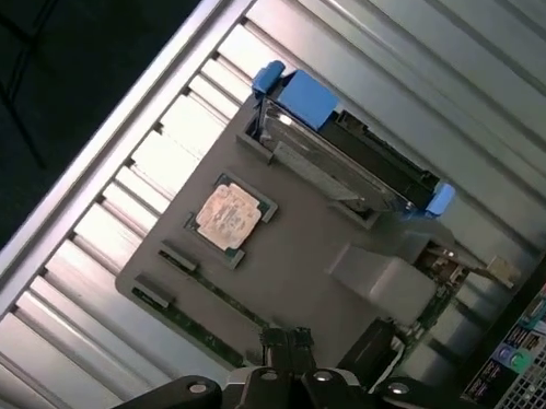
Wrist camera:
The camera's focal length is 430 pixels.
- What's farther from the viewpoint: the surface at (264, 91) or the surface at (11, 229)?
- The surface at (11, 229).
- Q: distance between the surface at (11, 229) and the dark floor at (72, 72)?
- 18.3 inches.
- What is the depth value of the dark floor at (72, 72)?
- 45.6 inches.
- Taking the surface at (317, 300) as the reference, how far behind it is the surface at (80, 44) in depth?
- 31.4 inches.
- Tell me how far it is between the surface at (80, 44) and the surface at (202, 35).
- 38.1 inches.
